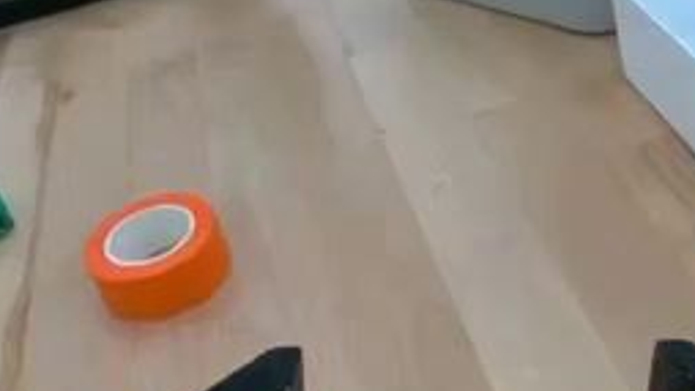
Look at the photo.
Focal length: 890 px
Operator: Any idea how wide the orange tape roll seen at (157, 247) is? Tell me briefly.
Robot: 0.056 meters
